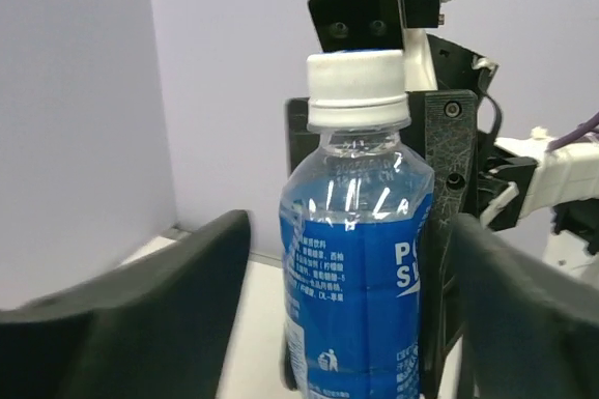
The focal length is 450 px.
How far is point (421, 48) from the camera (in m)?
0.216
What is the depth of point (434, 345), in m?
0.152
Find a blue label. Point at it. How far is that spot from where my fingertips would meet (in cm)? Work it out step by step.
Where the fingertips would meet: pixel (349, 220), depth ≈ 14.9 cm
Blue label: pixel (350, 261), depth ≈ 12.7 cm
Ahead = object depth - fingertip depth = 12.7 - 14.9 = -2.2 cm
Right of the fingertips ≈ 0.1 cm
Down from the fingertips ≈ 0.9 cm
Total distance = √(ahead² + right² + down²) = √((-2.2)² + 0.1² + 0.9²) = 2.4 cm
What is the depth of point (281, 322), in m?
0.814
